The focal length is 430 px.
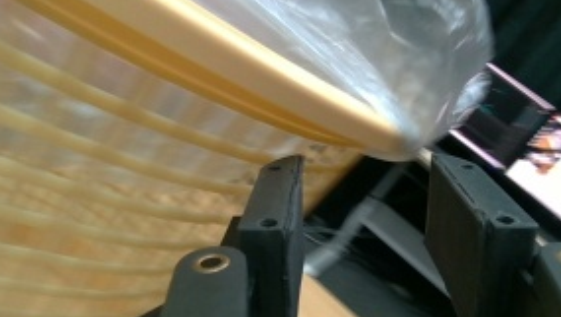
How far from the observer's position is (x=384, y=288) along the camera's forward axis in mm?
2103

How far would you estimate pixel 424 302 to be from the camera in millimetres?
2150

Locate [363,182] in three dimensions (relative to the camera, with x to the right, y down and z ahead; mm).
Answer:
(415, 117, 2097)

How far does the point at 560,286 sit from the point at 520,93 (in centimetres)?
194.9

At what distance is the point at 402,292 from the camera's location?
7.124 ft

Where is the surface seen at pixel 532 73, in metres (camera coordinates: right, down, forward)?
(1.129, -0.382, 1.797)

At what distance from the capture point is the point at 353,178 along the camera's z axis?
6.983 feet

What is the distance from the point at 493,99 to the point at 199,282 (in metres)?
1.960

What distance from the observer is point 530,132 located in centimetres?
169.6

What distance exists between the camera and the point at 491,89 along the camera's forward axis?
5.797 feet

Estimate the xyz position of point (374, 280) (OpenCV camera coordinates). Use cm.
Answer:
(47.8, 61.4, 210.8)

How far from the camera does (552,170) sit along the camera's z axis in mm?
1662

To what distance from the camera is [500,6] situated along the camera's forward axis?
1.827 metres

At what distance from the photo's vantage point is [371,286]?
6.700ft

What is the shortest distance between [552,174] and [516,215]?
1.932 metres
